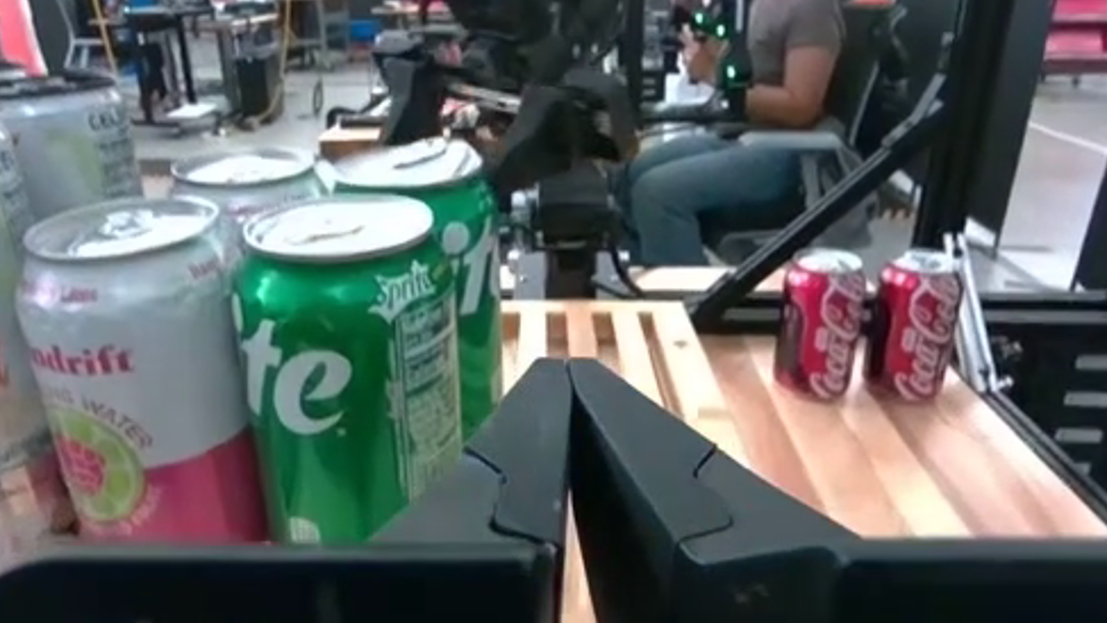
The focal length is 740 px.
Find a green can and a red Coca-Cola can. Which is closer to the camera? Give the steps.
Green can: pixel (344, 278), depth ≈ 19.9 cm
Red Coca-Cola can: pixel (823, 296), depth ≈ 62.0 cm
Comparison: 19.9 < 62.0
Closer to the camera: green can
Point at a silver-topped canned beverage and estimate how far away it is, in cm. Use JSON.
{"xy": [126, 319], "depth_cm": 20.3}
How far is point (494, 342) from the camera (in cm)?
29.9
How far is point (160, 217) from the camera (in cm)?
23.1
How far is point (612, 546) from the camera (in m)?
0.079
